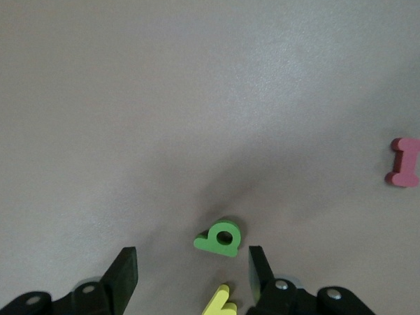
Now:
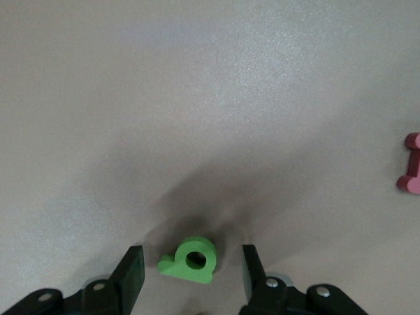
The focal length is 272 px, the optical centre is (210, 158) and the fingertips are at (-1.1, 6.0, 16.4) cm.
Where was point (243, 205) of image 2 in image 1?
[262, 195]
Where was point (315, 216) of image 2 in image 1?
[319, 205]
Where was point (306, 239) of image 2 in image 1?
[312, 223]
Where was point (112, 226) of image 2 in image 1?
[158, 212]
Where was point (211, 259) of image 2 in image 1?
[236, 237]
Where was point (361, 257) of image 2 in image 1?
[358, 238]
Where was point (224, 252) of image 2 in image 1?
[247, 232]
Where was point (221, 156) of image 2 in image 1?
[244, 156]
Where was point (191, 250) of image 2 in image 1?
[221, 230]
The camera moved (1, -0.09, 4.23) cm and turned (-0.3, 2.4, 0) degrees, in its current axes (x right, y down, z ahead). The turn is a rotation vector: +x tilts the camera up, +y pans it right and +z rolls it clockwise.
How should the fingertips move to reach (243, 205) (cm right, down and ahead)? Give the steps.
Same point in image 1: (262, 195)
Lens distortion: small
With the camera's turn undone = (262, 195) rotated by (0.3, -2.4, 0) degrees = (250, 193)
Shift in y = 193 - 205 = -12 px
Pixels from centre = 193 - 158 = 35 px
Depth = (focal length * move down - pixels from centre * move ahead) / shift = (272 * (-0.09) - 35 * 4.23) / (-12) = (-24.48 - 148.05) / (-12) = -172.53 / (-12) = 14.4 cm
Right of the camera = (x - centre x) * depth / focal length = (243 - 210) * 14.4 / 272 = 1.7 cm
Down from the camera = (y - centre y) * depth / focal length = (205 - 158) * 14.4 / 272 = 2.5 cm
From the fingertips = (right, down, depth) - fingertips = (1.7, 2.5, 14.4) - (-1.1, 6.0, 16.4) = (2.8, -3.5, -2.0) cm
Between the fingers? no
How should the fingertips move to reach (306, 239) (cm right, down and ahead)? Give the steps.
Same point in image 1: (312, 223)
Lens distortion: small
With the camera's turn undone = (312, 223) rotated by (0.3, -2.4, 0) degrees = (299, 221)
Shift in y = 221 - 239 = -18 px
Pixels from centre = 221 - 158 = 63 px
Depth = (focal length * move down - pixels from centre * move ahead) / shift = (272 * (-0.09) - 63 * 4.23) / (-18) = (-24.48 - 266.49) / (-18) = -290.97 / (-18) = 16.2 cm
Right of the camera = (x - centre x) * depth / focal length = (306 - 210) * 16.2 / 272 = 5.7 cm
Down from the camera = (y - centre y) * depth / focal length = (239 - 158) * 16.2 / 272 = 4.8 cm
From the fingertips = (right, down, depth) - fingertips = (5.7, 4.8, 16.2) - (-1.1, 6.0, 16.4) = (6.8, -1.2, -0.2) cm
Between the fingers? no
